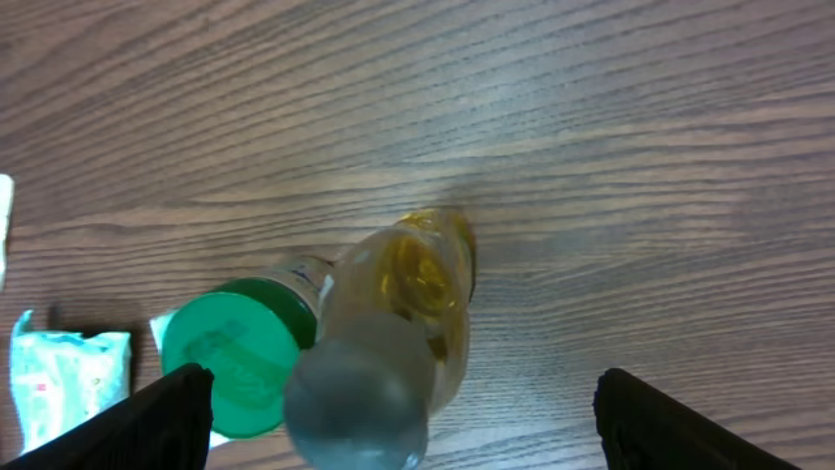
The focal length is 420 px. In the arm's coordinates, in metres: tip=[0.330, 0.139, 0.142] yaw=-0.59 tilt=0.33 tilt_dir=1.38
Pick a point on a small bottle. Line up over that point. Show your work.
Small bottle: pixel (379, 376)
Spot straight below the gripper: (412, 388)
Error right in the image ≈ -0.005 m
Error up in the image ≈ 0.007 m
Image right, in the arm's axes = (cos(yaw), sin(yaw)) = (cos(-0.59), sin(-0.59)) = (0.831, -0.556)
Image up, in the arm's axes = (-sin(yaw), cos(yaw)) = (0.556, 0.831)
Move = error right × image right + error up × image up = -0.005 × (0.831, -0.556) + 0.007 × (0.556, 0.831) = (0.000, 0.009) m
Goal = tip + move = (0.330, 0.139) + (0.000, 0.009) = (0.330, 0.148) m
Distance to move = √(0.000² + 0.009²) = 0.009 m
Lined up already (within 0.02 m)? 0.009 < 0.02, so yes
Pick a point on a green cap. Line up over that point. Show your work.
Green cap: pixel (230, 333)
Spot straight below the gripper: (412, 388)
Error right in the image ≈ -0.087 m
Error up in the image ≈ -0.019 m (as if seen from straight overhead; perspective puts the point's pixel above the landing spot)
Image right, in the arm's axes = (cos(yaw), sin(yaw)) = (cos(-0.59), sin(-0.59)) = (0.831, -0.556)
Image up, in the arm's axes = (-sin(yaw), cos(yaw)) = (0.556, 0.831)
Move = error right × image right + error up × image up = -0.087 × (0.831, -0.556) + (-0.019) × (0.556, 0.831) = (-0.083, 0.033) m
Goal = tip + move = (0.330, 0.139) + (-0.083, 0.033) = (0.247, 0.172) m
Distance to move = √((-0.083)² + 0.033²) = 0.089 m
Lined up already (within 0.02 m)? 0.089 ≥ 0.02, so no
